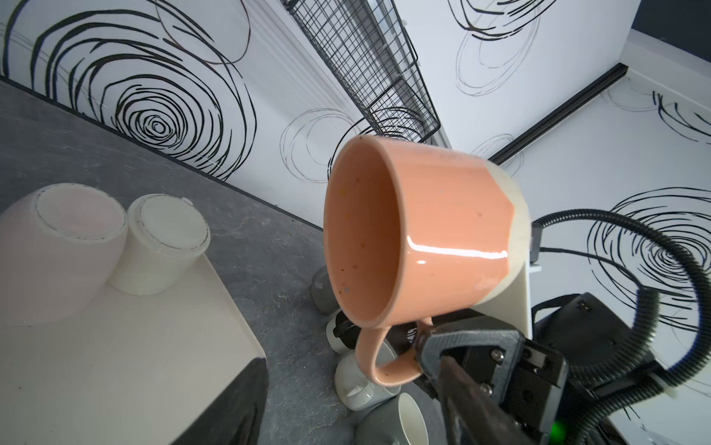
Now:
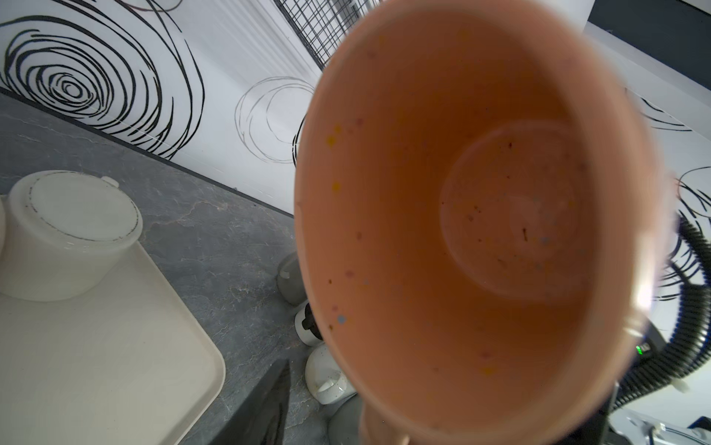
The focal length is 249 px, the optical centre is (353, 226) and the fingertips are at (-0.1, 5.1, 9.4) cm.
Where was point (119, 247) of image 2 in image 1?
[193, 254]
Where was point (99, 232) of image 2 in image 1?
[182, 242]
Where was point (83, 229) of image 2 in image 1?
[172, 239]
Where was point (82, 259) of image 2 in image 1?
[170, 262]
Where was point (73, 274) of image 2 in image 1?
[162, 274]
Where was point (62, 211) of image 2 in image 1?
[160, 225]
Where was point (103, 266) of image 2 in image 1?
[180, 269]
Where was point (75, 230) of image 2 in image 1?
[167, 240]
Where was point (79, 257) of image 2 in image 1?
[166, 261]
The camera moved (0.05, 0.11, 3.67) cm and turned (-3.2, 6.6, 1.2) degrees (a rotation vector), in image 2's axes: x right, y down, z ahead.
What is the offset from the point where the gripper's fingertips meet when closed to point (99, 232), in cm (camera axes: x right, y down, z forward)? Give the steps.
Same point in image 1: (182, 242)
Lens distortion: small
Without the rotation = (182, 242) rotated by (3.2, -6.6, -1.2) degrees = (137, 233)
Disparity in x = 137 - 99 = 38 px
Pixels from centre = 137 - 353 = -216 px
Depth = (focal length × move right - pixels from centre × move ahead) / disparity = (249 × 0.05 - (-216) × 3.67) / 38 = (12.45 - (-792.72)) / 38 = 805.17 / 38 = 21.2 cm
Right of the camera = (x - centre x) × depth / focal length = (99 - 353) × 21.2 / 249 = -21.6 cm
Down from the camera = (y - centre y) × depth / focal length = (232 - 226) × 21.2 / 249 = 0.5 cm
Offset = (right, down, depth) - fingertips = (-21.6, 0.5, 21.2) - (-0.1, 5.1, 9.4) = (-21.5, -4.6, 11.8) cm
Between the fingers? no
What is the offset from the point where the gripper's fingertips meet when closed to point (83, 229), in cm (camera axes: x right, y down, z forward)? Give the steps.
Same point in image 1: (172, 239)
Lens distortion: small
Without the rotation = (172, 239) rotated by (3.2, -6.6, -1.2) degrees = (125, 230)
Disparity in x = 125 - 83 = 42 px
Pixels from centre = 125 - 353 = -228 px
Depth = (focal length × move right - pixels from centre × move ahead) / disparity = (249 × 0.05 - (-228) × 3.67) / 42 = (12.45 - (-836.76)) / 42 = 849.21 / 42 = 20.2 cm
Right of the camera = (x - centre x) × depth / focal length = (83 - 353) × 20.2 / 249 = -21.9 cm
Down from the camera = (y - centre y) × depth / focal length = (229 - 226) × 20.2 / 249 = 0.2 cm
Offset = (right, down, depth) - fingertips = (-21.9, 0.2, 20.2) - (-0.1, 5.1, 9.4) = (-21.8, -4.9, 10.8) cm
Between the fingers? no
